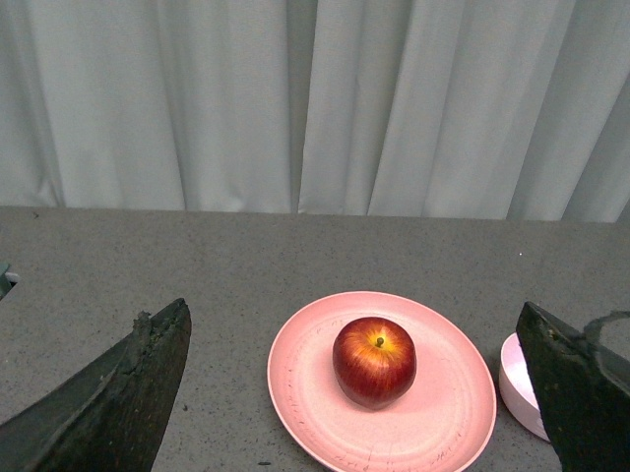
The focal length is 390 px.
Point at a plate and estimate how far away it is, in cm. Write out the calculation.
Pixel: (438, 427)
Edge pixels: (268, 382), (491, 382)
Size in pixels = 491 − 268 = 223 px
Real size ≈ 22.5 cm
Distance = focal length × real size ÷ size in pixels = 390 × 22.5 ÷ 223 = 39.3 cm
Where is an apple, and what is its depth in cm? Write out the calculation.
Pixel: (372, 348)
Edge pixels: (374, 317), (374, 409)
Size in pixels = 409 − 317 = 92 px
Real size ≈ 8.5 cm
Distance = focal length × real size ÷ size in pixels = 390 × 8.5 ÷ 92 = 36.0 cm
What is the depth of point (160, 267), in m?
0.554
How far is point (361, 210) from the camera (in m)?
0.715
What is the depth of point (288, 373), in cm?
40.2
